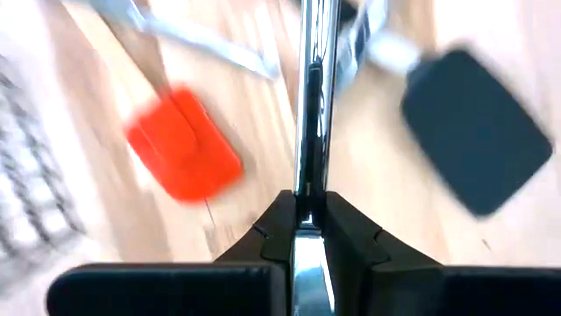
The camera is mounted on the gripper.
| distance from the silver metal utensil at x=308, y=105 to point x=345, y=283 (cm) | 5.4 |
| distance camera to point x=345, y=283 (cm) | 7.5 |
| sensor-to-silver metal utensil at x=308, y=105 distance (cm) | 9.2 |
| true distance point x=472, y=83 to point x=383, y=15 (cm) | 8.2 |
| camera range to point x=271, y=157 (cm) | 22.7 |
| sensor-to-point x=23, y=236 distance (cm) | 24.2 |
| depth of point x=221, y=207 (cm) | 23.0 |
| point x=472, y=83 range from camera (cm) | 20.5 |
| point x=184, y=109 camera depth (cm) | 22.4 |
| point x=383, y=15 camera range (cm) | 20.7 |
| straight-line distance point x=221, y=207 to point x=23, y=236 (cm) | 17.7 |
